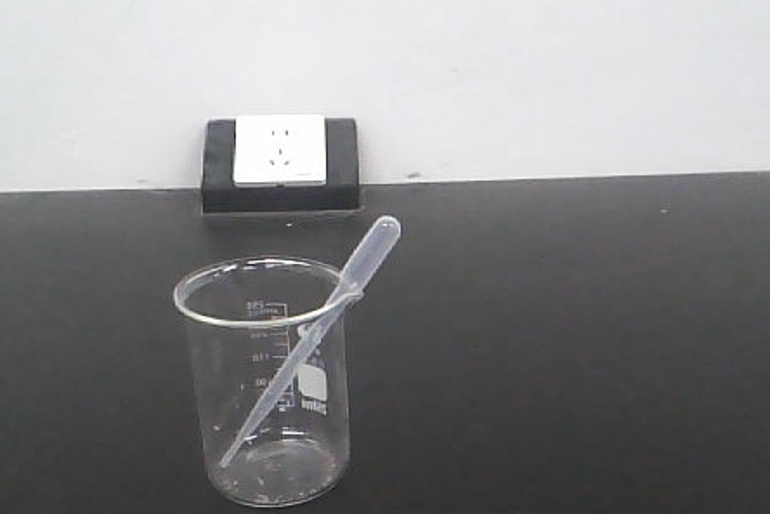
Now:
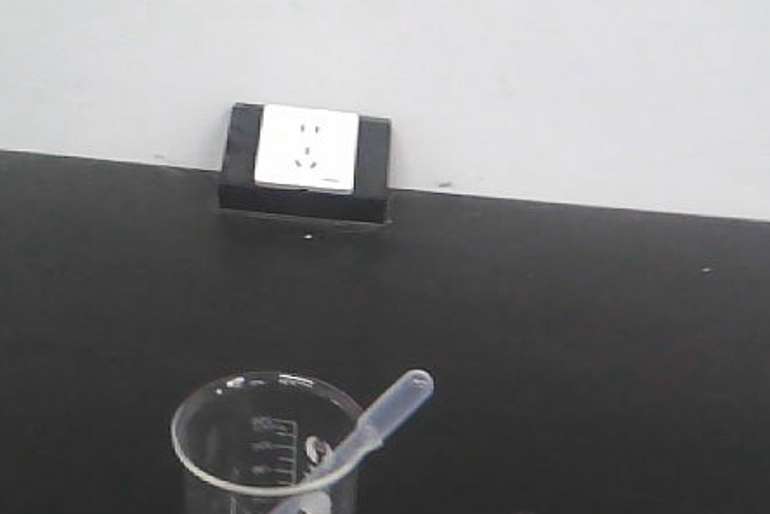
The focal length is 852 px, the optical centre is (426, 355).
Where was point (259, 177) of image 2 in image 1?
[238, 179]
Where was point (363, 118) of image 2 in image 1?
[329, 120]
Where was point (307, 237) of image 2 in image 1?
[288, 225]
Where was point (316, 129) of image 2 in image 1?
[286, 132]
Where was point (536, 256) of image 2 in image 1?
[504, 218]
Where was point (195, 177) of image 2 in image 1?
[177, 194]
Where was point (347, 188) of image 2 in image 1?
[320, 179]
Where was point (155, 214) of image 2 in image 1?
[143, 223]
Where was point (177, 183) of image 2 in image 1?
[162, 199]
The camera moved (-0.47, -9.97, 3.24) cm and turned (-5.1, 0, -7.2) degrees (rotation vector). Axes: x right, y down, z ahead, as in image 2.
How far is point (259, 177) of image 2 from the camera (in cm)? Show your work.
In image 1: (238, 179)
Lens distortion: small
With the camera's turn undone = (238, 179) rotated by (5.1, 0, 7.2) degrees = (262, 75)
Disparity in y = 75 - 177 = -102 px
Pixels from centre = 75 - 355 = -280 px
Depth = (focal length · move down - pixels from centre · move ahead) / disparity = (852 · (-9.97) - (-280) · 3.24) / (-102) = (-8494.44 - (-907.2)) / (-102) = -7587.24 / (-102) = 74.4 cm
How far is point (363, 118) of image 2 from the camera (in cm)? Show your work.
In image 1: (329, 120)
Lens distortion: small
With the camera's turn undone = (329, 120) rotated by (5.1, 0, 7.2) degrees = (362, 26)
Disparity in y = 26 - 118 = -92 px
Pixels from centre = 26 - 355 = -329 px
Depth = (focal length · move down - pixels from centre · move ahead) / disparity = (852 · (-9.97) - (-329) · 3.24) / (-92) = (-8494.44 - (-1065.96)) / (-92) = -7428.48 / (-92) = 80.7 cm
